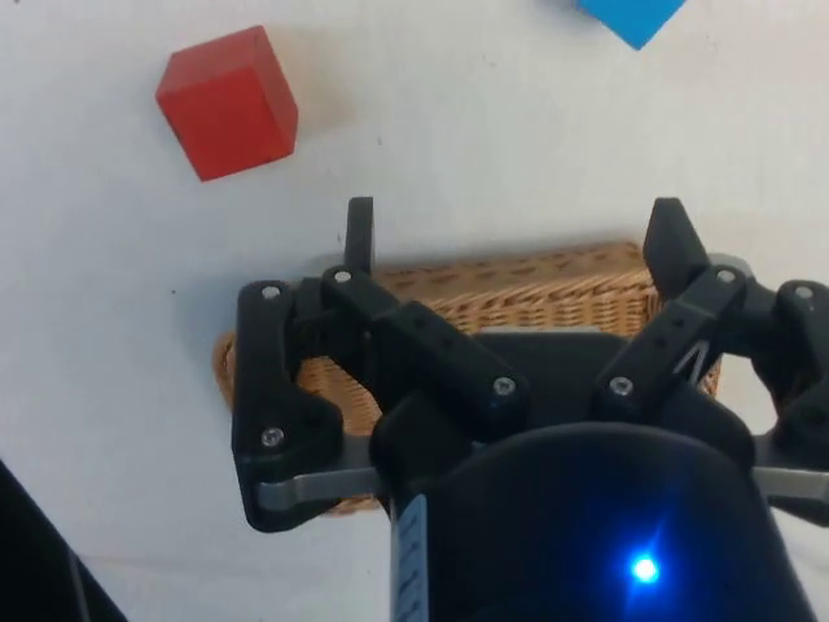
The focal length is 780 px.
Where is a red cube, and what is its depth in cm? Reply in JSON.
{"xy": [226, 100], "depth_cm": 36.8}
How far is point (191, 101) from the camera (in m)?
0.368
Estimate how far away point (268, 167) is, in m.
0.448
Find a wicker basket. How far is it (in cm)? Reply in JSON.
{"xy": [597, 285], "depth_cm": 43.5}
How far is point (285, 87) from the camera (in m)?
0.410
